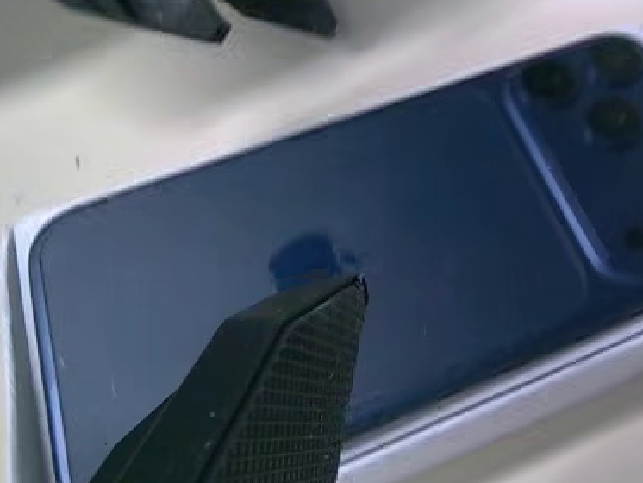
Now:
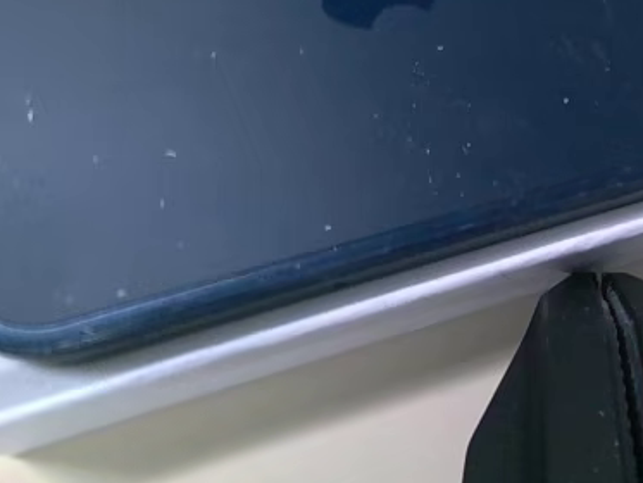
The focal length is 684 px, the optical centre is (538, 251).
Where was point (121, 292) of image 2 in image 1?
out of view
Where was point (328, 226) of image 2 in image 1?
out of view
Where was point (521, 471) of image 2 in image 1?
on the gripper
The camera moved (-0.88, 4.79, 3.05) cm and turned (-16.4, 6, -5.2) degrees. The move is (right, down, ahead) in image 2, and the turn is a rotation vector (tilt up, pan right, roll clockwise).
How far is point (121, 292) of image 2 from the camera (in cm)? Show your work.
Match in image 1: out of view, so can't triangulate
Depth ≈ 7.5 cm
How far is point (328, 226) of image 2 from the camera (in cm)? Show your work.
Match in image 1: out of view, so can't triangulate
Depth ≈ 7.9 cm
